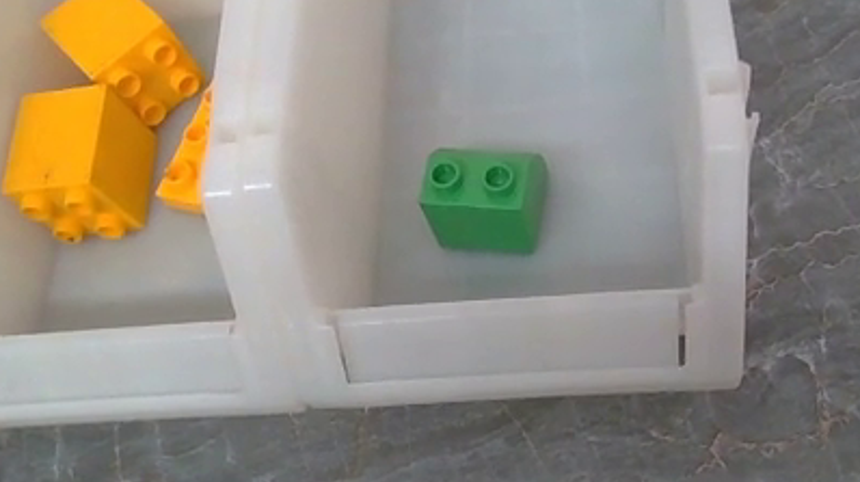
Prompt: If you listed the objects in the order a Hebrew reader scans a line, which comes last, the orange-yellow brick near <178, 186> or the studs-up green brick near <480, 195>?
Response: the orange-yellow brick

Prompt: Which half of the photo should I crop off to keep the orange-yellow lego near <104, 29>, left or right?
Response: right

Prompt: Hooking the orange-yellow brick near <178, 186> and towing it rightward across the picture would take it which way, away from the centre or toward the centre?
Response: toward the centre

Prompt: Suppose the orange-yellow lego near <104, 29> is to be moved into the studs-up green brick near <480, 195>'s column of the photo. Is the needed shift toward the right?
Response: yes

